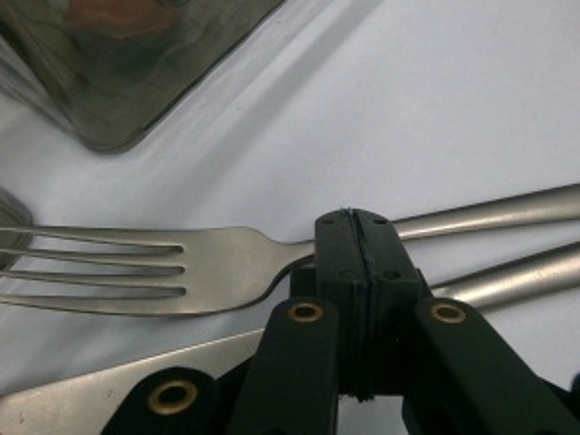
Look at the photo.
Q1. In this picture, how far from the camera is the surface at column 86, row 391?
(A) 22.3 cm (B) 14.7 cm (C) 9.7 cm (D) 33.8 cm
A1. (C) 9.7 cm

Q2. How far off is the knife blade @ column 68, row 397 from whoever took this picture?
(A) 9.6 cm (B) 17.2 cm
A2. (A) 9.6 cm

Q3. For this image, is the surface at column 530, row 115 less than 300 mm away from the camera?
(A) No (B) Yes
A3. (B) Yes

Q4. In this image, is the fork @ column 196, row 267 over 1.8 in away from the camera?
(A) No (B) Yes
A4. (B) Yes

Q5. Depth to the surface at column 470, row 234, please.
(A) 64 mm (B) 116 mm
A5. (B) 116 mm

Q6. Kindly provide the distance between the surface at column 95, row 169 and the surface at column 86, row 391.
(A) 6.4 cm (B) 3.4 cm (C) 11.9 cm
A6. (A) 6.4 cm

